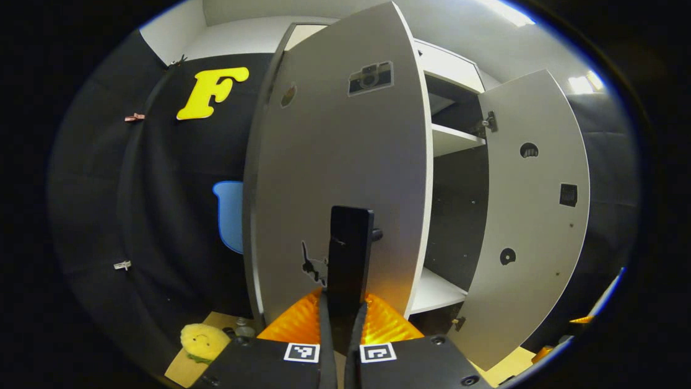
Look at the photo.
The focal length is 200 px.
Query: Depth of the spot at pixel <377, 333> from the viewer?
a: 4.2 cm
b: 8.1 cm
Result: b
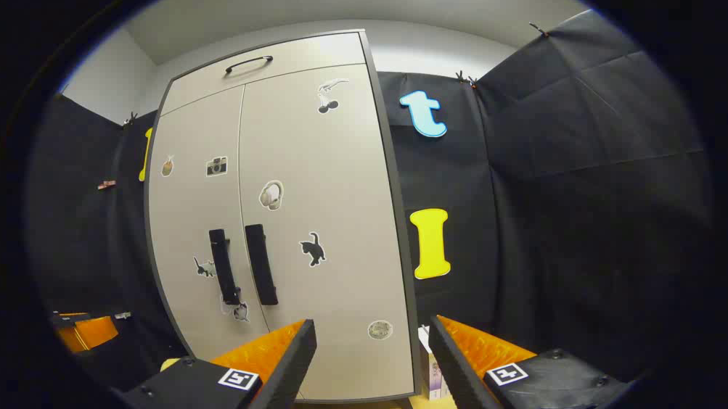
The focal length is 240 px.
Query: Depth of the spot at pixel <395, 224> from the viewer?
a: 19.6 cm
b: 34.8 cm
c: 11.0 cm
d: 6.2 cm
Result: b
